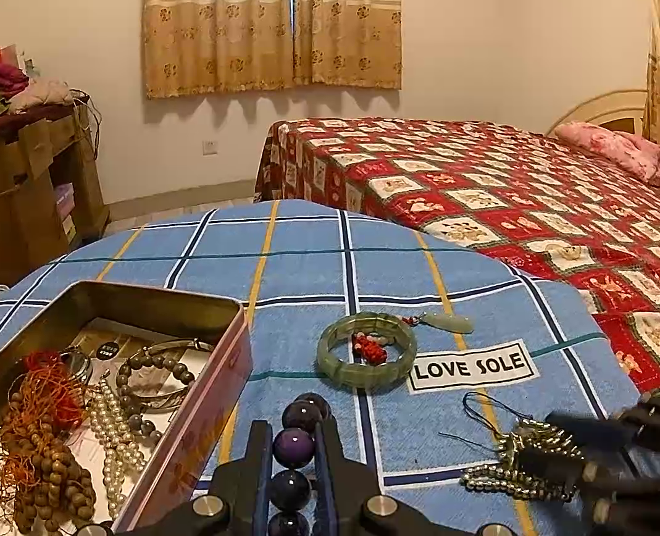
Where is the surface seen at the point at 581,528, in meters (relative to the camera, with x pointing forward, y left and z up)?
(0.126, -0.134, -0.121)

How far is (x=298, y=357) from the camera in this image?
24.5 cm

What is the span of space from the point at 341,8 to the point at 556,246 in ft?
6.687

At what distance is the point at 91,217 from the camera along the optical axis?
1.658m

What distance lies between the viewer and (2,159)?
73.9 centimetres

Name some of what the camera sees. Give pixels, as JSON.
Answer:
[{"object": "purple bead bracelet", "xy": [295, 489]}]

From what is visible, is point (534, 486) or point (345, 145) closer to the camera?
point (534, 486)

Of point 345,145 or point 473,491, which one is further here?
point 345,145

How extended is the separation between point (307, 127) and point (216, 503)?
1.178m

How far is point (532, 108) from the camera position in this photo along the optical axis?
2.234 metres

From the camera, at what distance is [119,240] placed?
0.383 metres

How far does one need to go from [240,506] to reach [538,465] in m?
0.160

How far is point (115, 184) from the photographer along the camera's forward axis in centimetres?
194.7

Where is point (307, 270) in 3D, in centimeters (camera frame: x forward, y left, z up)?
(33.4, 2.0, -0.2)

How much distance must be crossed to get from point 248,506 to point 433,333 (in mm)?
222

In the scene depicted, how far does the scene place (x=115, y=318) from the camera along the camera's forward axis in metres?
0.258

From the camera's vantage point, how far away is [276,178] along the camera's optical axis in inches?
53.04

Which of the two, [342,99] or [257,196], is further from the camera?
[342,99]
